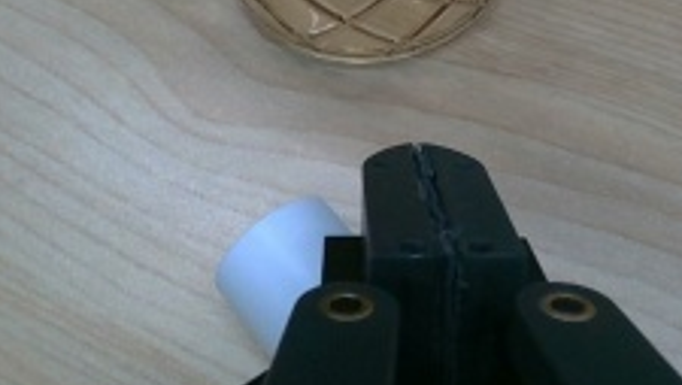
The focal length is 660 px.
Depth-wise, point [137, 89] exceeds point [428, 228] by 7.4 centimetres.
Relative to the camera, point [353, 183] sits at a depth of 14.1 centimetres.
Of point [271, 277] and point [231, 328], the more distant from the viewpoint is point [231, 328].
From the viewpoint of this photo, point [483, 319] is 7.7 centimetres away.
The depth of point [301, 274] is 9.9 centimetres.
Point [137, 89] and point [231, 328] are 6.3 centimetres apart.
